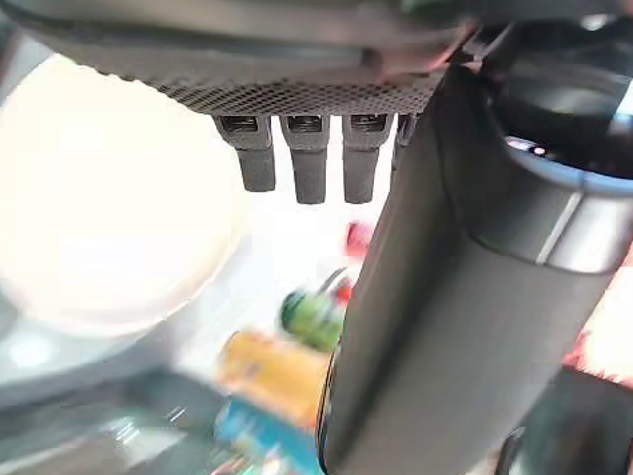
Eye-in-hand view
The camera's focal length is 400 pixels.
(1) How far from the camera would you say the spot at x=140, y=411 is?
A: 22.5 cm
B: 13.0 cm
C: 39.0 cm
Solution: C
(2) Report the point-to-point distance between the spot at x=44, y=411 and the spot at x=140, y=411.
A: 33.1 cm
B: 21.8 cm
C: 9.5 cm
D: 14.4 cm
Solution: C
(3) how far apart the spot at x=39, y=186 and the spot at x=298, y=79
A: 48.8 cm
B: 10.4 cm
C: 4.8 cm
D: 22.5 cm
Solution: D
(4) What's the extra depth of the spot at x=285, y=374 beyond the spot at x=139, y=324?
A: 9.9 cm
B: 5.9 cm
C: 3.6 cm
Solution: A
(5) Depth-wise, how much farther is the spot at x=44, y=411 than the spot at x=298, y=79?
A: 24.1 cm
B: 40.7 cm
Solution: A
(6) What's the depth to the spot at x=18, y=240?
A: 23.1 cm
B: 98.0 cm
C: 202.0 cm
D: 47.6 cm
Solution: A
